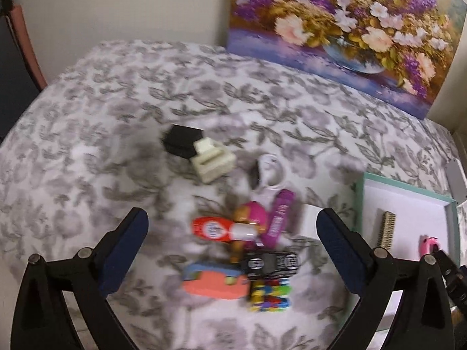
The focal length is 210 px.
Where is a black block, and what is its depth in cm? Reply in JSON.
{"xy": [182, 138], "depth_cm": 28.6}
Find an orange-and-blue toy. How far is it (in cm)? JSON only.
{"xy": [213, 281], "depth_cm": 18.7}
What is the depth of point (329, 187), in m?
0.280
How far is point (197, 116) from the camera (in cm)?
35.0
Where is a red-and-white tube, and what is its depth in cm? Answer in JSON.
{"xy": [213, 228], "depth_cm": 21.6}
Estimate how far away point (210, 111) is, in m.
0.358
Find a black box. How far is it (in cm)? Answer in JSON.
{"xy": [272, 263], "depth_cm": 18.5}
